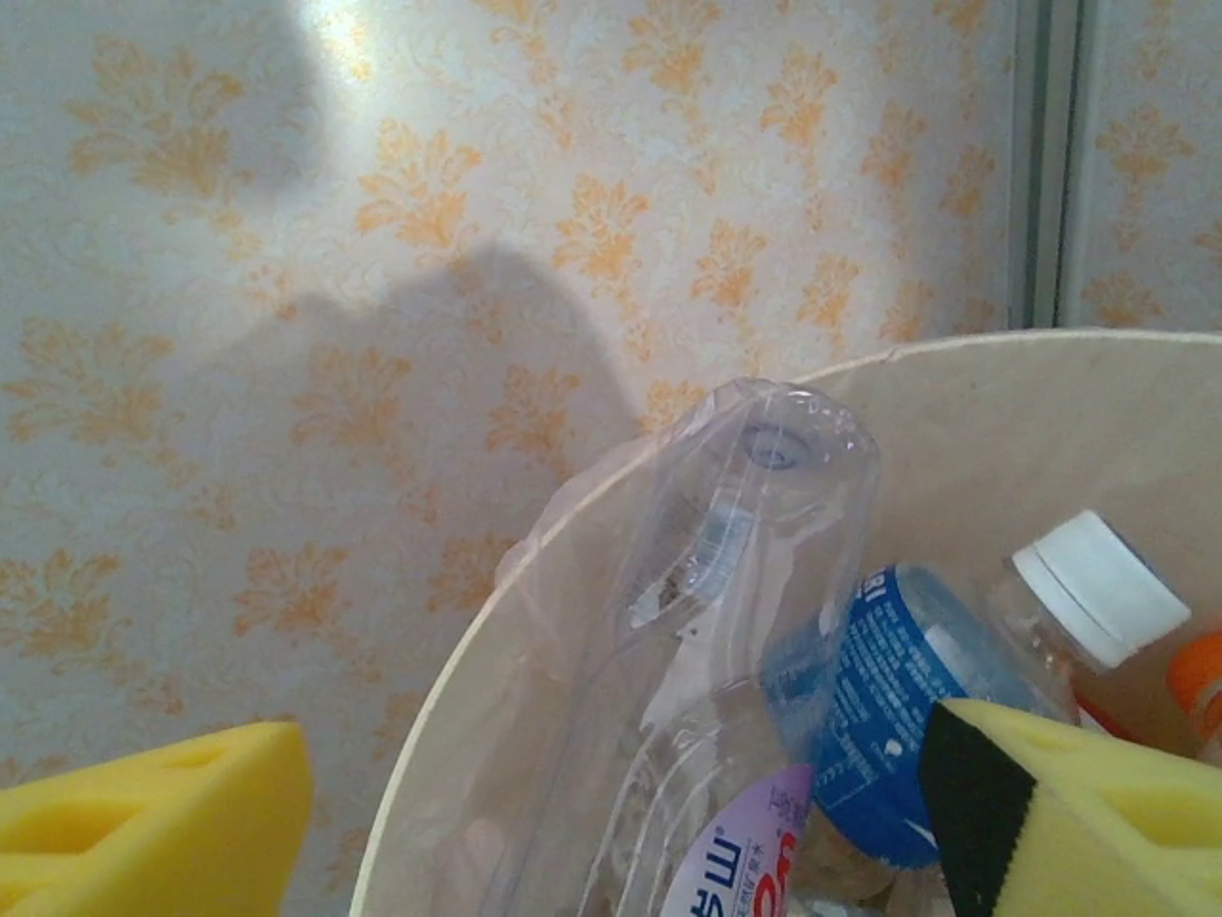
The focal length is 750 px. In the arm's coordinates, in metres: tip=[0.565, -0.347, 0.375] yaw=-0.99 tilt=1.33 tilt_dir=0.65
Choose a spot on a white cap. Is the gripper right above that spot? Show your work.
White cap: pixel (1089, 577)
Going straight down, the gripper lands at: (697, 884)
Offset right in the picture ≈ 0.087 m
Offset up in the picture ≈ 0.059 m
Picture right, in the arm's axes = (cos(yaw), sin(yaw)) = (cos(-0.99), sin(-0.99)) = (0.549, -0.836)
Picture up, in the arm's axes = (-sin(yaw), cos(yaw)) = (0.836, 0.549)
Move = offset right * picture right + offset up * picture up = 0.087 * (0.549, -0.836) + 0.059 * (0.836, 0.549) = (0.097, -0.040) m
Target = tip + move = (0.565, -0.347) + (0.097, -0.040) = (0.662, -0.387) m
Length of the move = sqrt(0.097^2 + (-0.040)^2) = 0.105 m
Lined up (within 0.02 m)? 0.105 >= 0.02, so no
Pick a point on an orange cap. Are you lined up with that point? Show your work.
Orange cap: pixel (1194, 673)
Going straight down, the gripper lands at: (697, 884)
Offset right in the picture ≈ 0.128 m
Offset up in the picture ≈ 0.073 m
Picture right, in the arm's axes = (cos(yaw), sin(yaw)) = (cos(-0.99), sin(-0.99)) = (0.549, -0.836)
Picture up, in the arm's axes = (-sin(yaw), cos(yaw)) = (0.836, 0.549)
Move = offset right * picture right + offset up * picture up = 0.128 * (0.549, -0.836) + 0.073 * (0.836, 0.549) = (0.131, -0.067) m
Target = tip + move = (0.565, -0.347) + (0.131, -0.067) = (0.696, -0.414) m
Length of the move = sqrt(0.131^2 + (-0.067)^2) = 0.147 m
Lined up (within 0.02 m)? 0.147 >= 0.02, so no
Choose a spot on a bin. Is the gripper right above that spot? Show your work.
Bin: pixel (1003, 430)
Going straight down, the gripper lands at: (697, 884)
Offset right in the picture ≈ 0.094 m
Offset up in the picture ≈ 0.121 m
Picture right, in the arm's axes = (cos(yaw), sin(yaw)) = (cos(-0.99), sin(-0.99)) = (0.549, -0.836)
Picture up, in the arm's axes = (-sin(yaw), cos(yaw)) = (0.836, 0.549)
Move = offset right * picture right + offset up * picture up = 0.094 * (0.549, -0.836) + 0.121 * (0.836, 0.549) = (0.153, -0.012) m
Target = tip + move = (0.565, -0.347) + (0.153, -0.012) = (0.718, -0.359) m
Length of the move = sqrt(0.153^2 + (-0.012)^2) = 0.153 m
Lined up (within 0.02 m)? 0.153 >= 0.02, so no
